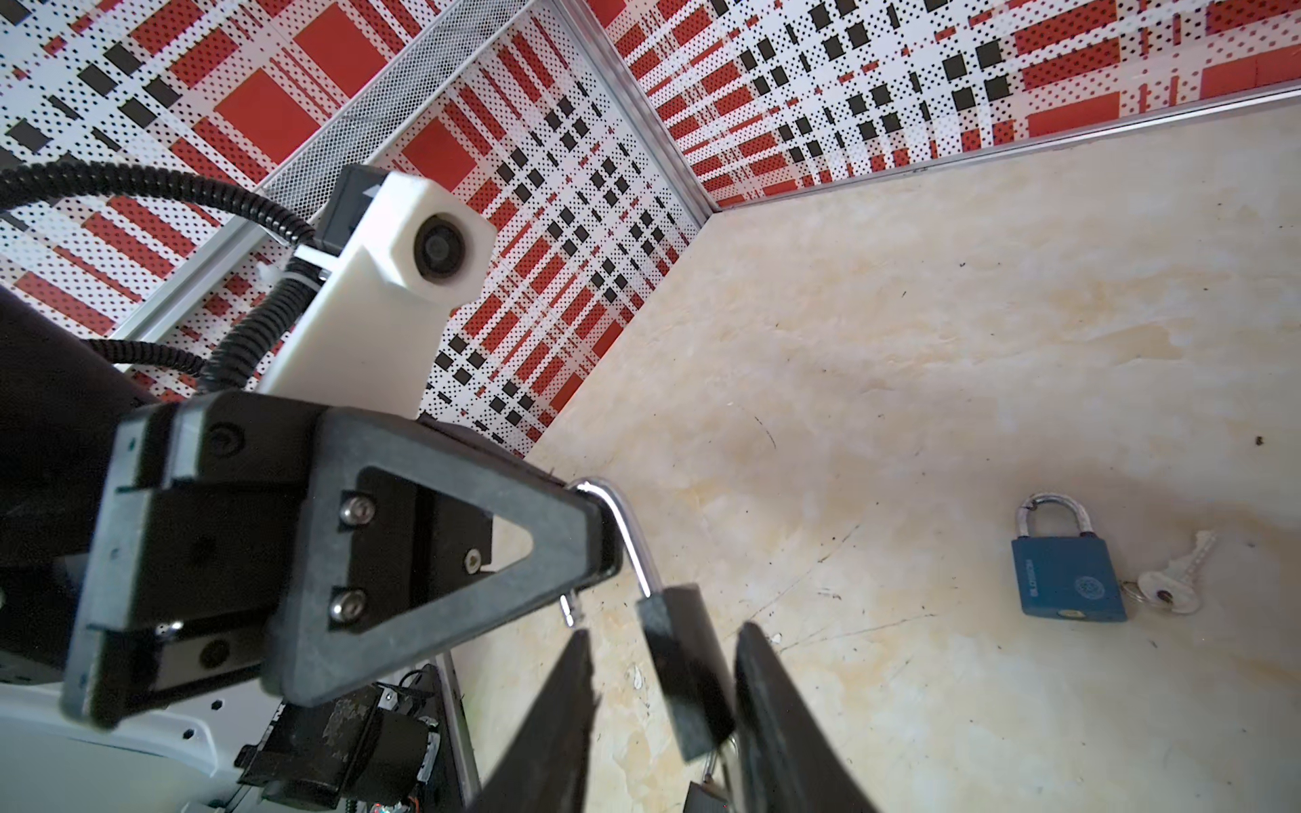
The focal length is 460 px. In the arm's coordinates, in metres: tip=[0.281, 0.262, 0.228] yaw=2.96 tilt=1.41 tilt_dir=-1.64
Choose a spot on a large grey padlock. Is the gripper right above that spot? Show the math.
Large grey padlock: at (684, 648)
Spot straight below the gripper: (654, 657)
Gap right in the picture ~ 0.011 m
Gap up in the picture ~ -0.002 m
Picture right, in the arm's axes = (cos(yaw), sin(yaw)) = (cos(2.96), sin(2.96)) = (-0.984, 0.181)
Picture up, in the arm's axes = (-sin(yaw), cos(yaw)) = (-0.181, -0.984)
Move = gap right * picture right + gap up * picture up = 0.011 * (-0.984, 0.181) + (-0.002) * (-0.181, -0.984) = (-0.010, 0.004) m
Target = tip + move = (0.281, 0.262) + (-0.010, 0.004) = (0.271, 0.266) m
Distance to move = sqrt((-0.010)**2 + 0.004**2) = 0.011 m
Lined up (within 0.02 m)? 0.011 < 0.02, so yes
